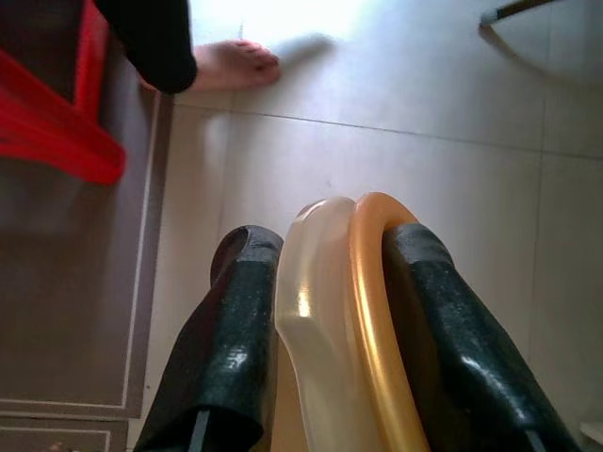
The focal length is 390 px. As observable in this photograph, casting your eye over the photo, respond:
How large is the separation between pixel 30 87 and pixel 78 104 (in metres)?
0.109

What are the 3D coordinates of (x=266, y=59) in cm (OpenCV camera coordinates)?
(-6.3, -28.2, 63.5)

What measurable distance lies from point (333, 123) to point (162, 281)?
1.293ft

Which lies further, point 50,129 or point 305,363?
point 50,129

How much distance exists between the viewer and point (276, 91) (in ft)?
2.163

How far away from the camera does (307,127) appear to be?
66.2cm

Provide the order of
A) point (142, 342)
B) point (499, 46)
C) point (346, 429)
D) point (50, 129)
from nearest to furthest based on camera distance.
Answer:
1. point (346, 429)
2. point (50, 129)
3. point (142, 342)
4. point (499, 46)

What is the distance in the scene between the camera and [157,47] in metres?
0.437

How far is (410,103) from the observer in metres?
0.684

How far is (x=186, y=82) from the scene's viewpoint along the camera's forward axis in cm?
54.7

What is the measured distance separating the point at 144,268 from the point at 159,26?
370 millimetres

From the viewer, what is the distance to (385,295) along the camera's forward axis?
0.226ft

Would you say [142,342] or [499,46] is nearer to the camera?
[142,342]

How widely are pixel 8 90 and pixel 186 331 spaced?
0.428 meters

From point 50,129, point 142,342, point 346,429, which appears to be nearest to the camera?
point 346,429

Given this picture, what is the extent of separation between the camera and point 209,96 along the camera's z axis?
2.126ft

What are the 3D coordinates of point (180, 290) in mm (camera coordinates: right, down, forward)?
(-202, 104, 621)

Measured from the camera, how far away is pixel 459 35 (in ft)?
2.301

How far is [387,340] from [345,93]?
0.665 meters

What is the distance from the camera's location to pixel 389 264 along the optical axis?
78 millimetres

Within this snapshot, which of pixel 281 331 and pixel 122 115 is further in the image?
pixel 122 115

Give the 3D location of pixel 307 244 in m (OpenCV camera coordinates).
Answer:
(0.001, 0.003, 0.075)

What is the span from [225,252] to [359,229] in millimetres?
29
